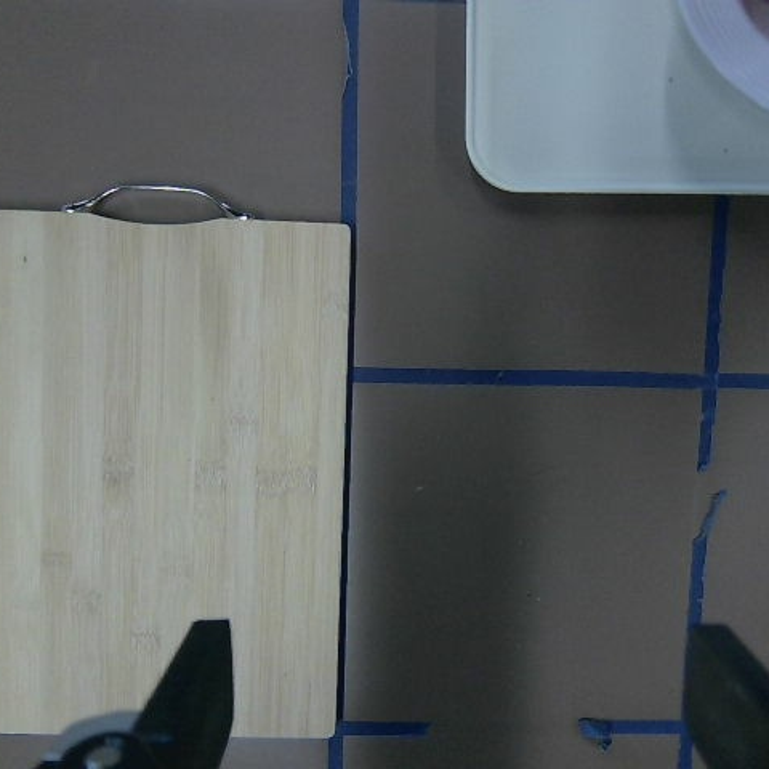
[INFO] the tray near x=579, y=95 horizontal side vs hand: Right.
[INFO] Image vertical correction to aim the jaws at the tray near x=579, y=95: Up.
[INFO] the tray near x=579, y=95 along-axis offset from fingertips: 33 cm.
